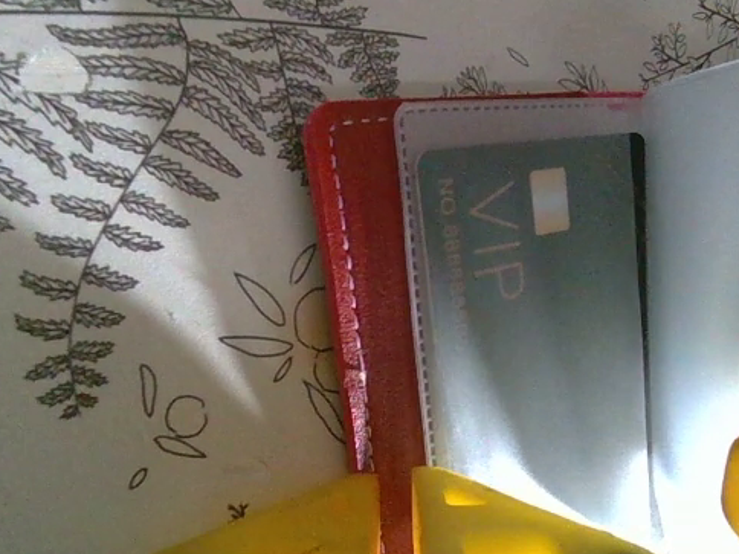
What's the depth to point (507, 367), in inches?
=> Somewhere near 4.1 in.
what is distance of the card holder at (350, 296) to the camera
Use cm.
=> Roughly 8.9 cm.
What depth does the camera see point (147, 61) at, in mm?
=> That's 79 mm.
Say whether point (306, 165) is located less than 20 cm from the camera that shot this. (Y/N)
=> Y
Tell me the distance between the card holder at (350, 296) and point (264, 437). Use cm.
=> My estimate is 2.4 cm.
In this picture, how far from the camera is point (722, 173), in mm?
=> The camera is 113 mm from point (722, 173).
